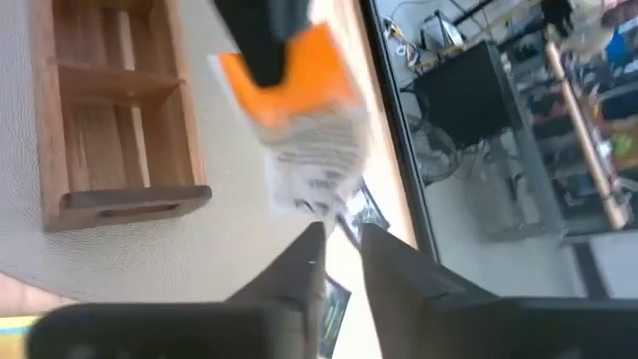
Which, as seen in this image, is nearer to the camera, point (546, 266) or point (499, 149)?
point (499, 149)

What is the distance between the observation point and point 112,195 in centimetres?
15.4

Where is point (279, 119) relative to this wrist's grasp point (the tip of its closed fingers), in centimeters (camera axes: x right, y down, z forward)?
(-2.5, -4.3, 1.6)

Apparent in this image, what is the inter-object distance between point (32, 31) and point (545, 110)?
297.7cm

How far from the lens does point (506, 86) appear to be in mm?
2009

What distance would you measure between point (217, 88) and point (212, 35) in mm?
55

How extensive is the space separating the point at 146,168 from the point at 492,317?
0.744 ft

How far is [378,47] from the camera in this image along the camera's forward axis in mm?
479

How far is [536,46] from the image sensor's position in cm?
239.4

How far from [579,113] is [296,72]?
2565 millimetres

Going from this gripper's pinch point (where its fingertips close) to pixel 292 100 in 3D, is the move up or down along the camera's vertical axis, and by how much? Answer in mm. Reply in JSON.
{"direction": "up", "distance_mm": 49}

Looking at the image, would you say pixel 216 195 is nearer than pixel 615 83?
Yes

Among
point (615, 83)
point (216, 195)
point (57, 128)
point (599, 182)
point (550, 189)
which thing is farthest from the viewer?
point (615, 83)

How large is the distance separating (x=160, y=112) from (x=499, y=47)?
9.792ft

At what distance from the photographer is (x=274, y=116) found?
0.410ft

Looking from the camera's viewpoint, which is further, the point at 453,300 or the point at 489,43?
the point at 489,43

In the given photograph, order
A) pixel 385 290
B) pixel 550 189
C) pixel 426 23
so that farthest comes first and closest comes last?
pixel 426 23 > pixel 550 189 > pixel 385 290

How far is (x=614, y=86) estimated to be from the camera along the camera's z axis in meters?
2.449

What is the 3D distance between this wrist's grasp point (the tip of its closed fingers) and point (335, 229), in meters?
0.229

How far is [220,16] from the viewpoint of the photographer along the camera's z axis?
111 mm

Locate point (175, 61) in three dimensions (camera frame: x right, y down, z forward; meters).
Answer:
(-0.092, -0.079, 0.211)

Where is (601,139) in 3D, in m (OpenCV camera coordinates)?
(1.886, -0.278, 2.114)

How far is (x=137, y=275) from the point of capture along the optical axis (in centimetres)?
20.7

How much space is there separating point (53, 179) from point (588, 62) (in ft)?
11.183

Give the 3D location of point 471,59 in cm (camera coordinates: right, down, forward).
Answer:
(100.7, -79.3, 208.9)

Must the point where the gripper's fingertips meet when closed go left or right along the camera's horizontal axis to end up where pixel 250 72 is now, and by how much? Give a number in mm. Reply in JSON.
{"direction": "left", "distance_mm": 34}

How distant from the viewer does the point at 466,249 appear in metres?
2.234
